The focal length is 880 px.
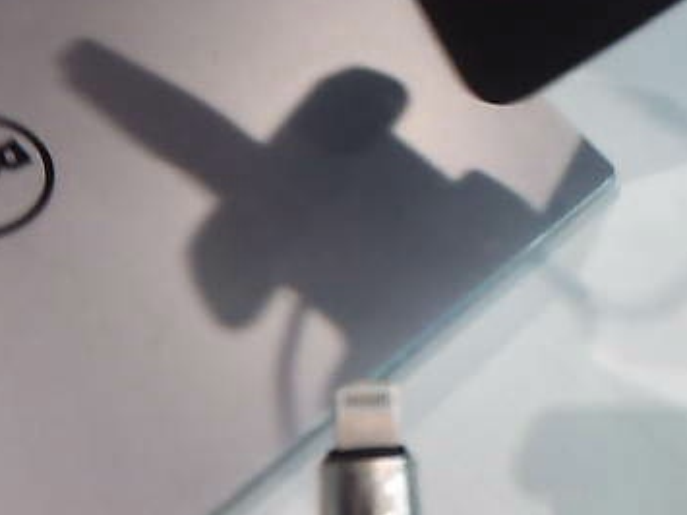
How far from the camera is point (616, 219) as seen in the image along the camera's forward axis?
31.1 centimetres

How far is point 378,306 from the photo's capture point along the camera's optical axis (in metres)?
0.258

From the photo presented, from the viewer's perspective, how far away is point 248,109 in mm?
285

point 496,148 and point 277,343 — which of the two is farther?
point 496,148

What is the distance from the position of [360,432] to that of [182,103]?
0.206 m

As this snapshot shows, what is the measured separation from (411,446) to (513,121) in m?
0.117

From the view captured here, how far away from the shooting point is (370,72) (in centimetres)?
29.9

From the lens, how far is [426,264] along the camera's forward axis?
26.8cm

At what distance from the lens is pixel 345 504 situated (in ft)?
0.278

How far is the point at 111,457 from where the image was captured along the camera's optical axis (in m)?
0.228

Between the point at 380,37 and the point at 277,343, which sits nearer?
the point at 277,343

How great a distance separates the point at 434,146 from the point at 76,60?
11.0 cm

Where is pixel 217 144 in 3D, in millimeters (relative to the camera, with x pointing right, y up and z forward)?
(-37, 34, 276)

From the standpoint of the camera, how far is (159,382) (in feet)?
0.783

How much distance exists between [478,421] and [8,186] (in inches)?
5.87

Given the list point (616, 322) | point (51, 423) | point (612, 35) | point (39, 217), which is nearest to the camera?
point (612, 35)

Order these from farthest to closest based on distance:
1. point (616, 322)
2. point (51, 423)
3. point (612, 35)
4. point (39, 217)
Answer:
point (616, 322), point (39, 217), point (51, 423), point (612, 35)

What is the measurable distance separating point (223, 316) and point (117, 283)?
2.9 cm

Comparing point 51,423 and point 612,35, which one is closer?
point 612,35

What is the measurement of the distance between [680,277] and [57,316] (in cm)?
20.3

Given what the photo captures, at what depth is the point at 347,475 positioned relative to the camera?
0.282 ft

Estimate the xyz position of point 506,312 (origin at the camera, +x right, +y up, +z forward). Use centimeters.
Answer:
(5.3, -1.8, 28.6)

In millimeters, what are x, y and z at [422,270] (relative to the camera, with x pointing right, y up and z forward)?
(24, -4, 267)
